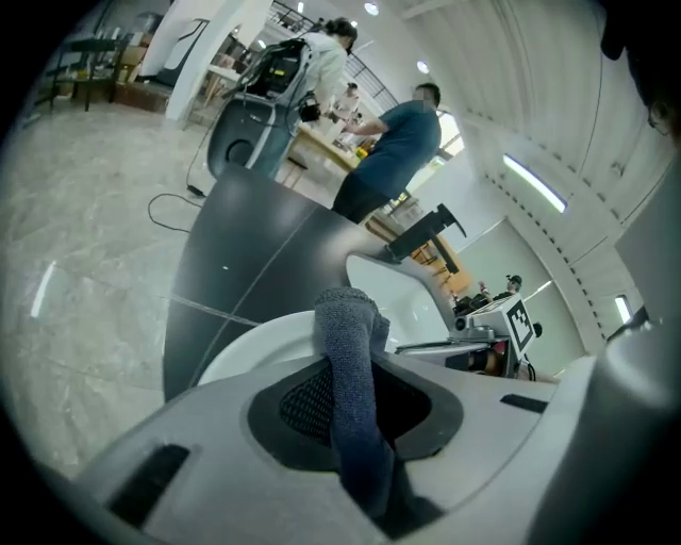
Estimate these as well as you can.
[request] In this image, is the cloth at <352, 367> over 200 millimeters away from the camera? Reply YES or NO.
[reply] NO
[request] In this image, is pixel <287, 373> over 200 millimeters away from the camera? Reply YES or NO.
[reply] NO
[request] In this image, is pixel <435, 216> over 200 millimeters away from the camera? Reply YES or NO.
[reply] YES
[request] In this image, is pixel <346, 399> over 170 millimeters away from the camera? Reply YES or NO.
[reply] NO
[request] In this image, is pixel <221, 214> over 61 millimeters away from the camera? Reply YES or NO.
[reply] YES
